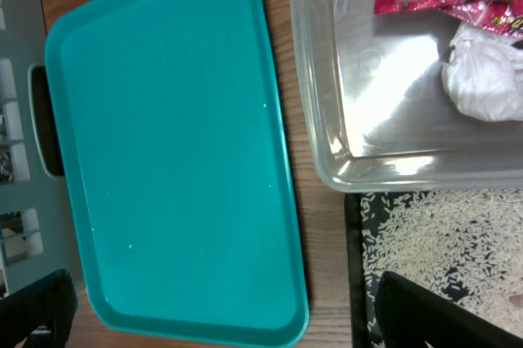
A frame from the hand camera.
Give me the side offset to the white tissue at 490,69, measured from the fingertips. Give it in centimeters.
right 17.4cm

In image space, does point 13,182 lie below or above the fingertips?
above

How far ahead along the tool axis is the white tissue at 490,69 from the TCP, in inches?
5.7in

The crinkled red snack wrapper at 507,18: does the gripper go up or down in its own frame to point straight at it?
up

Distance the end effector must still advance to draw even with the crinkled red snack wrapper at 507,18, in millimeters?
146mm

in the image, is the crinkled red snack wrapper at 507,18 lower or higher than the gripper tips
higher

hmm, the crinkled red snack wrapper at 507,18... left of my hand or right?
right

